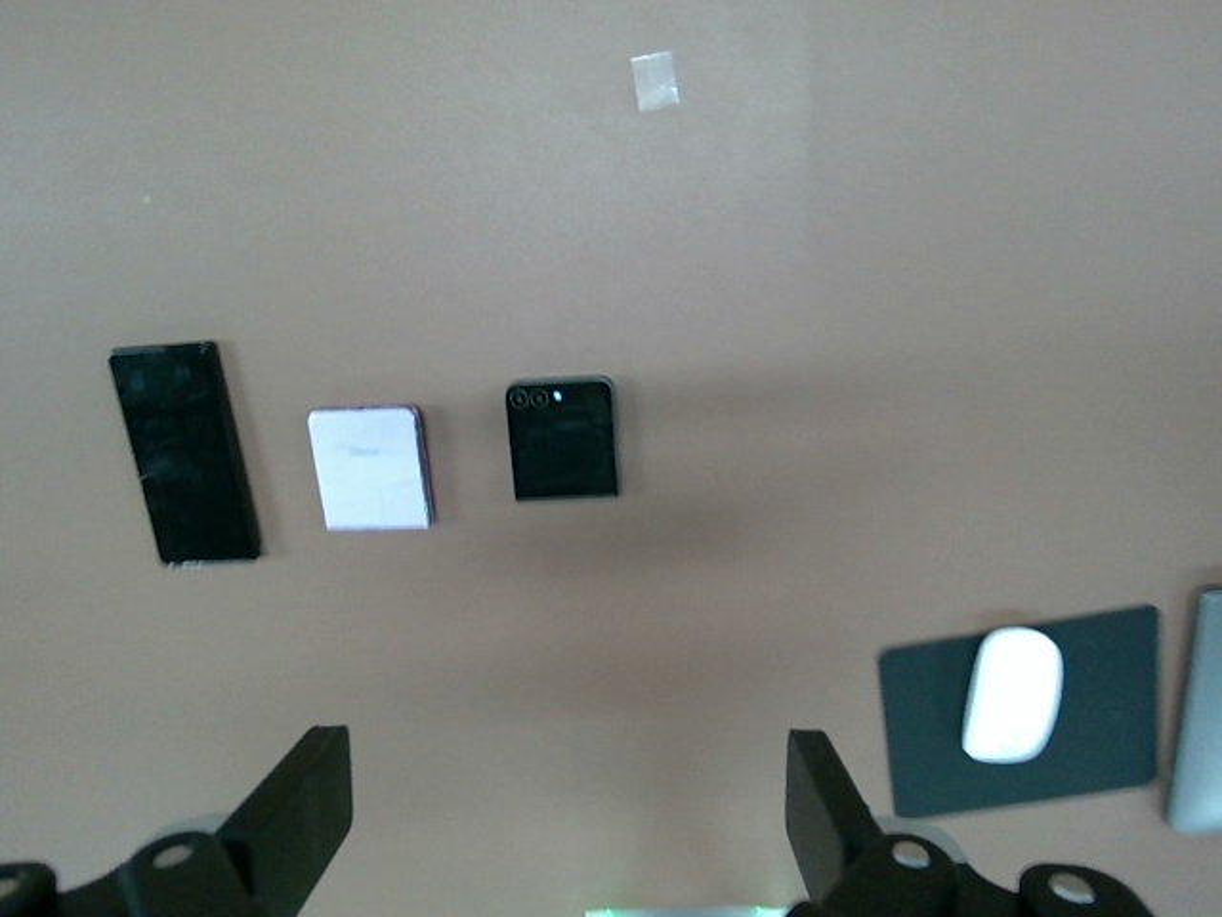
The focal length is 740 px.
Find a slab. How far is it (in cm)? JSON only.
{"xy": [184, 453], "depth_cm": 51.1}
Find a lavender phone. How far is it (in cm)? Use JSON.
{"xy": [373, 469], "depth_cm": 50.6}
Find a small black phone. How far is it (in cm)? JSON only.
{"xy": [564, 436], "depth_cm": 50.5}
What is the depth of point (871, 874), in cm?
10.0
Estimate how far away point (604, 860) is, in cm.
62.2
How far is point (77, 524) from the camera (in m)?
0.539
